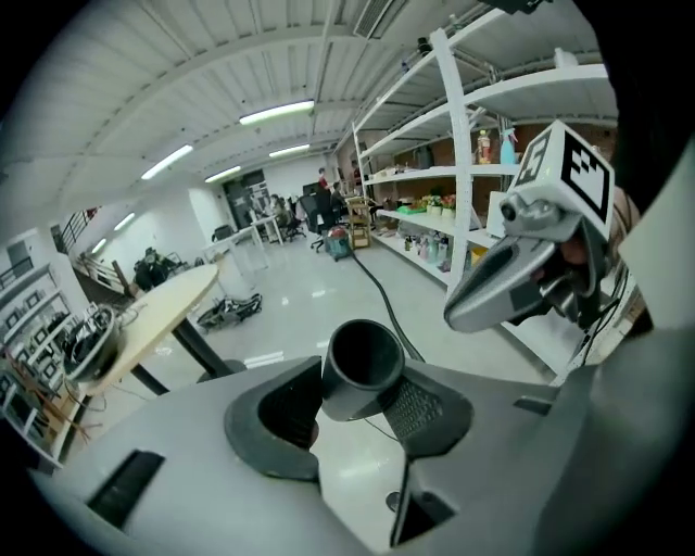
As far as I can tell, point column 470, row 193 is 83 centimetres from the camera.
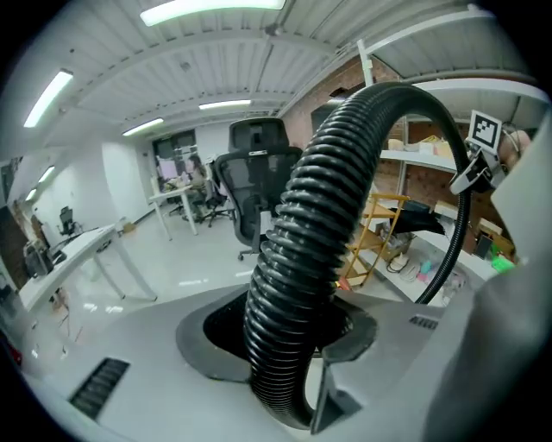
As far as I can tell, point column 356, row 285 is 93 centimetres from the camera.
